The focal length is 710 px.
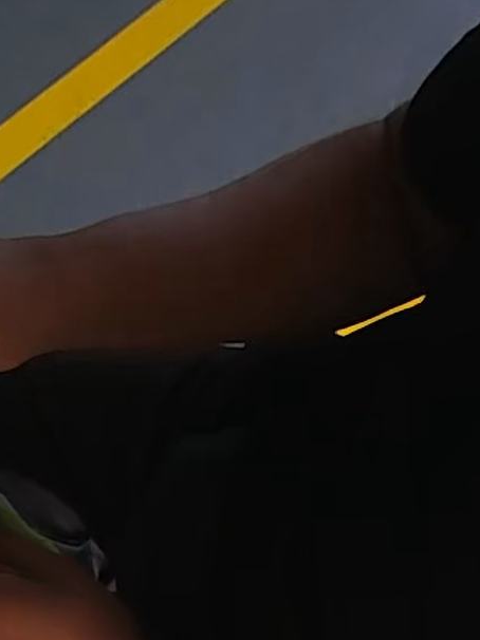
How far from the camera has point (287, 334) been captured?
1.262 feet

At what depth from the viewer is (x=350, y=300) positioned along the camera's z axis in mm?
386

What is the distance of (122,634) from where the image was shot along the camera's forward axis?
284mm

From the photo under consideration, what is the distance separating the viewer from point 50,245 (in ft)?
1.019

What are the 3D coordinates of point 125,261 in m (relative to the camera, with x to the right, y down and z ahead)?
(-0.055, -0.026, 0.338)

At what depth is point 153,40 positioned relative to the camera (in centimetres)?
176.3

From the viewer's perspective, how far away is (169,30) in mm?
1786

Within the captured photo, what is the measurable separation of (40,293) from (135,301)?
0.179 ft

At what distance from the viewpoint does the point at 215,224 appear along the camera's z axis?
37.0 centimetres

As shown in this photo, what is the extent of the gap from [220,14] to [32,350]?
1.716 metres

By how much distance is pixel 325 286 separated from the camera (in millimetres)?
386

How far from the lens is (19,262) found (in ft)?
0.985

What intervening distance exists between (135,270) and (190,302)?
0.116 ft

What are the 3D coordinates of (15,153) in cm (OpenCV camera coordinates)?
(-51.5, -36.9, 165.3)

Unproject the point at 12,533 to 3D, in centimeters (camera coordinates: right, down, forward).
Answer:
(-10.0, 9.4, 29.2)
